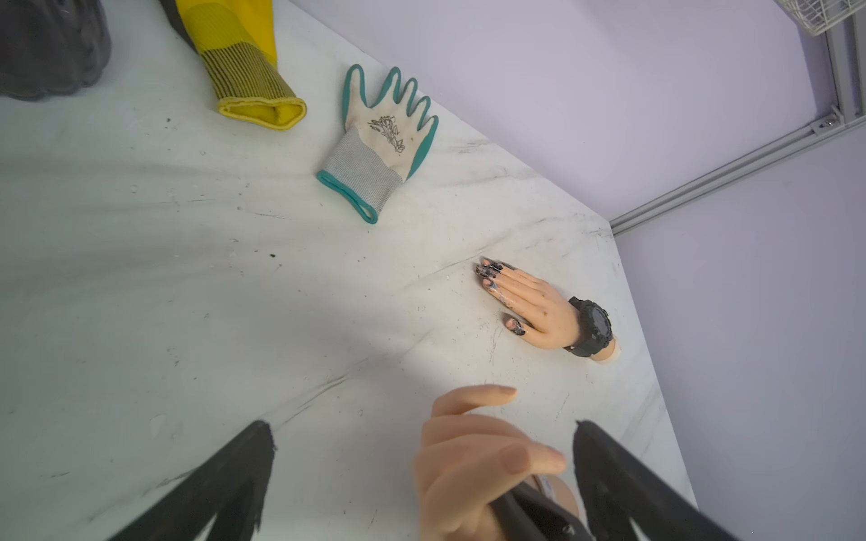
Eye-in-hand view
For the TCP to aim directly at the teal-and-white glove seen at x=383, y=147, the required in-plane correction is 1.9 in left and 1.8 in up.
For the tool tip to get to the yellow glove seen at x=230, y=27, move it 6.4 in left, 5.5 in up and 9.8 in forward.
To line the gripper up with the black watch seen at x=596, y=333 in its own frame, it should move 8.7 in right and 6.3 in down.
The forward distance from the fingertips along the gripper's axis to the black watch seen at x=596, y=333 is 9.8 in.
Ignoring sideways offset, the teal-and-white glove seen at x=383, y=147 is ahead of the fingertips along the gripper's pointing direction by 11.7 in.
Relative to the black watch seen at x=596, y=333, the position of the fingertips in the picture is lower.
